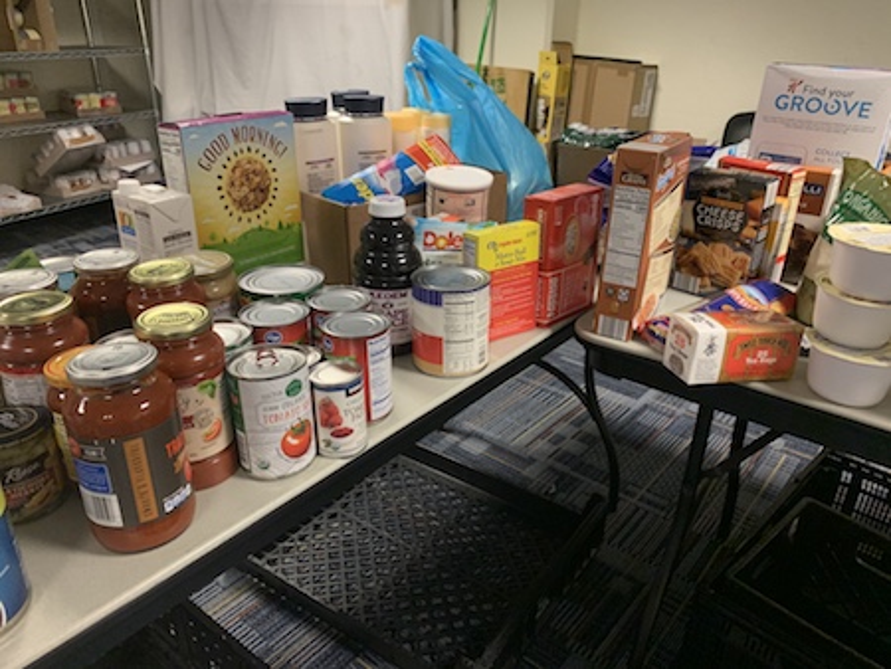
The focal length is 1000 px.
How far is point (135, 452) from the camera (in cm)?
78.2
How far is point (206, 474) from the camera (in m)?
0.89
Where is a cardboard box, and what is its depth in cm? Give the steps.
Pixel: (640, 230)
Edges: (616, 337), (662, 133)
Size in the image = √((662 - 616)² + (337 - 133)²) = 209 px
Actual size ≈ 22.8 cm
Depth = focal length × actual size / size in the image = 1000 × 22.8 / 209 = 109.1 cm
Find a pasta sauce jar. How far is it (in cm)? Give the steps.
Pixel: (127, 446)
Edges: (107, 345), (147, 549)
Size in the image = √((147 - 107)² + (549 - 345)²) = 208 px
Actual size ≈ 16.4 cm
Depth = focal length × actual size / size in the image = 1000 × 16.4 / 208 = 78.8 cm
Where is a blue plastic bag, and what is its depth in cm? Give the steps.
Pixel: (478, 121)
Edges: (412, 48), (539, 191)
Size in the image = √((539 - 412)² + (191 - 48)²) = 191 px
Actual size ≈ 27.7 cm
Depth = focal length × actual size / size in the image = 1000 × 27.7 / 191 = 145.0 cm
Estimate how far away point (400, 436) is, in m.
0.99
